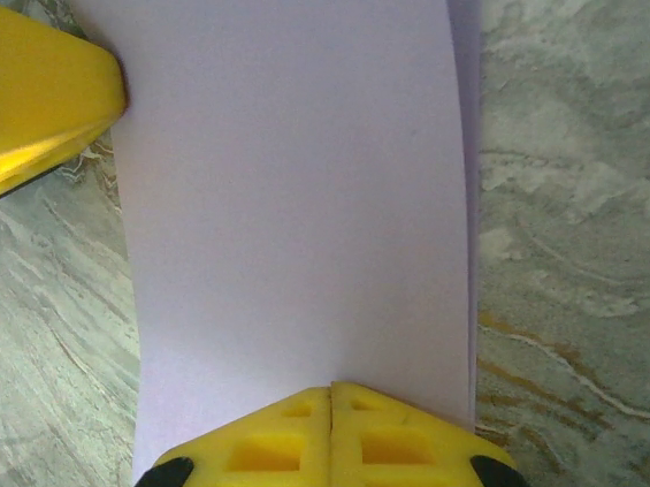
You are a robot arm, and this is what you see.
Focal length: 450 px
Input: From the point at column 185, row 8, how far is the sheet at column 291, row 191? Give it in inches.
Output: approx 1.8 inches
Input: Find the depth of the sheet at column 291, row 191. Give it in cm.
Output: Depth: 8.9 centimetres.
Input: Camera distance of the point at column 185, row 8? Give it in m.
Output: Around 0.094 metres.
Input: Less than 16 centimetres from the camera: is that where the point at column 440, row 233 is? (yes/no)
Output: Yes
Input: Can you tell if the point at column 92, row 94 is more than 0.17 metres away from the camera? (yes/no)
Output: No
